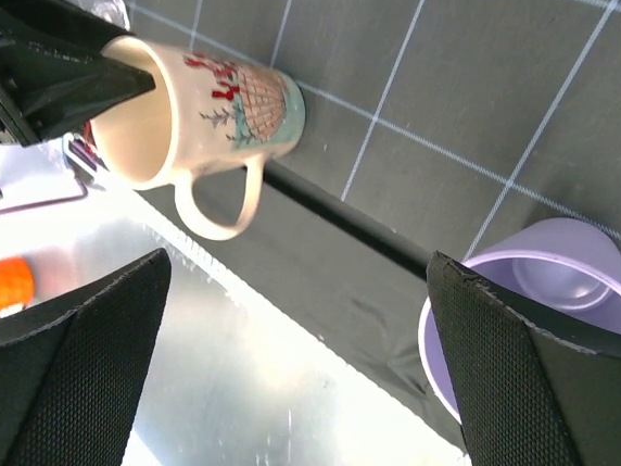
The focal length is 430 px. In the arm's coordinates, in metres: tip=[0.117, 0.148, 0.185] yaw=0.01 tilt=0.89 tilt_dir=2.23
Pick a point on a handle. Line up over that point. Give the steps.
Handle: pixel (191, 215)
Going straight down, the gripper lands at: (456, 188)
Error right in the image ~ -0.124 m
Error up in the image ~ -0.014 m
Image right, in the arm's axes = (cos(yaw), sin(yaw)) = (cos(0.01), sin(0.01)) = (1.000, 0.010)
Image up, in the arm's axes = (-sin(yaw), cos(yaw)) = (-0.010, 1.000)
Move = error right * image right + error up * image up = -0.124 * (1.000, 0.010) + (-0.014) * (-0.010, 1.000) = (-0.124, -0.015) m
Target = tip + move = (0.117, 0.148) + (-0.124, -0.015) = (-0.007, 0.133) m
Length of the move = sqrt((-0.124)**2 + (-0.015)**2) = 0.125 m
Lined up already (within 0.02 m)? 0.125 >= 0.02, so no
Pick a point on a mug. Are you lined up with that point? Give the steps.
Mug: pixel (215, 115)
Going straight down, the gripper lands at: (456, 188)
Error right in the image ~ -0.116 m
Error up in the image ~ 0.047 m
Image right, in the arm's axes = (cos(yaw), sin(yaw)) = (cos(0.01), sin(0.01)) = (1.000, 0.010)
Image up, in the arm's axes = (-sin(yaw), cos(yaw)) = (-0.010, 1.000)
Move = error right * image right + error up * image up = -0.116 * (1.000, 0.010) + 0.047 * (-0.010, 1.000) = (-0.116, 0.046) m
Target = tip + move = (0.117, 0.148) + (-0.116, 0.046) = (0.001, 0.194) m
Length of the move = sqrt((-0.116)**2 + 0.046**2) = 0.125 m
Lined up (within 0.02 m)? 0.125 >= 0.02, so no
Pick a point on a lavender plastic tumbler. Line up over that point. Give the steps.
Lavender plastic tumbler: pixel (572, 286)
Going straight down, the gripper lands at: (456, 188)
Error right in the image ~ 0.075 m
Error up in the image ~ -0.053 m
Image right, in the arm's axes = (cos(yaw), sin(yaw)) = (cos(0.01), sin(0.01)) = (1.000, 0.010)
Image up, in the arm's axes = (-sin(yaw), cos(yaw)) = (-0.010, 1.000)
Move = error right * image right + error up * image up = 0.075 * (1.000, 0.010) + (-0.053) * (-0.010, 1.000) = (0.076, -0.052) m
Target = tip + move = (0.117, 0.148) + (0.076, -0.052) = (0.193, 0.096) m
Length of the move = sqrt(0.076**2 + (-0.052)**2) = 0.092 m
Lined up already (within 0.02 m)? 0.092 >= 0.02, so no
